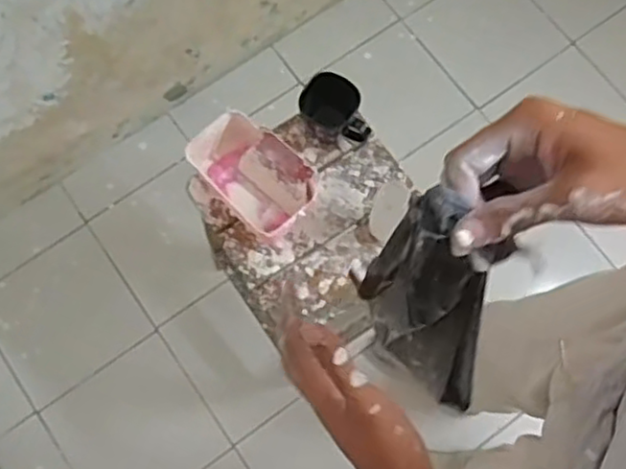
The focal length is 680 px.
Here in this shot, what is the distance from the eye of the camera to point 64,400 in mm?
1433

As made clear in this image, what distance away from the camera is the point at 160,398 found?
143.7cm

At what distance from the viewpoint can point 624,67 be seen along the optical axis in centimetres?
167.3

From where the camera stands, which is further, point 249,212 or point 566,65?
point 566,65

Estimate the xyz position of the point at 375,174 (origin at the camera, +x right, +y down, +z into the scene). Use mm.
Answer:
(95, -92, 1045)

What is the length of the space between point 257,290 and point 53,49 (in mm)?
603

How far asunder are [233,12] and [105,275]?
64.0 centimetres

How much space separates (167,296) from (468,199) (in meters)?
1.21

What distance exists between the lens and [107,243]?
154.4 centimetres

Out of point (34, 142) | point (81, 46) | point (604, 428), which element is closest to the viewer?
point (604, 428)

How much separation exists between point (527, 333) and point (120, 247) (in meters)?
1.01

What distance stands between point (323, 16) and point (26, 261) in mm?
900

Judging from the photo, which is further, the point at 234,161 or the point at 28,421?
the point at 28,421

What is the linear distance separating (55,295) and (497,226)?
4.354 ft

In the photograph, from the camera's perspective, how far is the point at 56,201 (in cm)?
155.6

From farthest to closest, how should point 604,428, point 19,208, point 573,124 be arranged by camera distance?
point 19,208, point 604,428, point 573,124

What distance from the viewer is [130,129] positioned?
5.225ft

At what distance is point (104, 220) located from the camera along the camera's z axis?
1.56 meters

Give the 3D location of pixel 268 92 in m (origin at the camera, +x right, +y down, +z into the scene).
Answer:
(-0.106, -0.342, 1.650)

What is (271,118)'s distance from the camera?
1.65m

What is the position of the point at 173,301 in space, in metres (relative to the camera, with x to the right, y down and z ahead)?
(-0.305, 0.148, 1.495)

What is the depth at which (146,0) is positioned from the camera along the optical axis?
125.4 cm

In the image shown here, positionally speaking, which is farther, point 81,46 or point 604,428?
point 81,46
